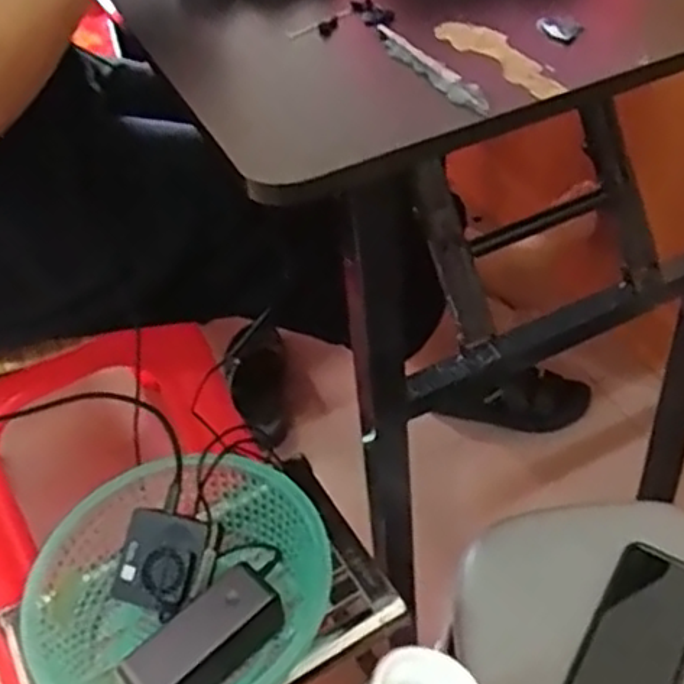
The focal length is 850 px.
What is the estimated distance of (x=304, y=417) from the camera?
1336mm

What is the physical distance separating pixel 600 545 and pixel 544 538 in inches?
2.05

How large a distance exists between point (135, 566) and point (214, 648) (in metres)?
0.10

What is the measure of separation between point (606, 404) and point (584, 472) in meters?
0.14

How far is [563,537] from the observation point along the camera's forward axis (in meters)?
0.80

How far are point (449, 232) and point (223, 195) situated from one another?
0.25 meters

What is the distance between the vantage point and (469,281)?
2.193ft

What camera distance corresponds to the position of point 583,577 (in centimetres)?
76.6

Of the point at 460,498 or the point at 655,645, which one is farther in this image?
the point at 460,498

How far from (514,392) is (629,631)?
0.58 metres

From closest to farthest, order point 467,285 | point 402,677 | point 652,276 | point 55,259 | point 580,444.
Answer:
1. point 402,677
2. point 467,285
3. point 652,276
4. point 55,259
5. point 580,444

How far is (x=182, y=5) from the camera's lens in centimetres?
77.2

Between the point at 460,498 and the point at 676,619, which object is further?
the point at 460,498

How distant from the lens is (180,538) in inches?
29.45

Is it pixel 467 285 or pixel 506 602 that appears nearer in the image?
pixel 467 285

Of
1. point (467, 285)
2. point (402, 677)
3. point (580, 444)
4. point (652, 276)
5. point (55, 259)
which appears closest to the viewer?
point (402, 677)

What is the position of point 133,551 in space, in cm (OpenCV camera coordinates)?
(-17.9, 17.9, 74.7)

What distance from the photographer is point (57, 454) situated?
1503 millimetres

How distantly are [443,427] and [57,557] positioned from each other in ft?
2.28

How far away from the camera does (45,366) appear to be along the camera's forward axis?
0.85m

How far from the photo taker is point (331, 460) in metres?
1.36

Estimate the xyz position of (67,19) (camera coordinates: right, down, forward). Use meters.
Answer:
(-0.215, -0.252, 0.650)

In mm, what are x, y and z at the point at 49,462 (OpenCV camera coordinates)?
(-507, 206, 1500)
